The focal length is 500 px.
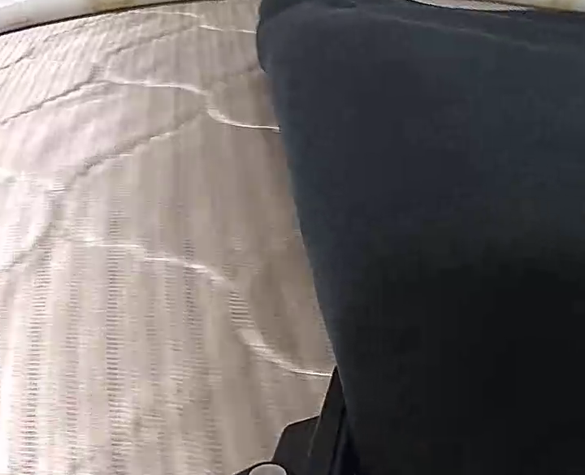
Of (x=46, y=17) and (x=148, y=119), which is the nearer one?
(x=148, y=119)

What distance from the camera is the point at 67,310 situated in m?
0.193

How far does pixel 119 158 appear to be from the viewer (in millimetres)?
256

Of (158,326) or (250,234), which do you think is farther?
(250,234)

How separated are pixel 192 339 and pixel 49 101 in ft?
0.710

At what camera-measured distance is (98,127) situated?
27.8 cm

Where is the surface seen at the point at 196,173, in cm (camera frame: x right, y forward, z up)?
(-4.9, 24.8, 3.1)

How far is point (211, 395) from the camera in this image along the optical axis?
169mm

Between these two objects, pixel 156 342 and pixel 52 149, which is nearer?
pixel 156 342

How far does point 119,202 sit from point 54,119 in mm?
104

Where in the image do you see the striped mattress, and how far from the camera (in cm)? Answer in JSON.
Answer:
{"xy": [10, 275], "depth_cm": 20.4}

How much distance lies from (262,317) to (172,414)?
0.168ft

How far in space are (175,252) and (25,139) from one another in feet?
0.482

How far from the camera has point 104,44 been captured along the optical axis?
0.361 m

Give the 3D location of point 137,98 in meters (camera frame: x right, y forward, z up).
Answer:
(-0.099, 0.298, 0.085)

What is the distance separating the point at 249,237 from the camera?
0.220 meters

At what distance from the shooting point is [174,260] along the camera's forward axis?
0.210 metres

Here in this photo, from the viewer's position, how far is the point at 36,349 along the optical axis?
0.180m

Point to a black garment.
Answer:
(546,275)
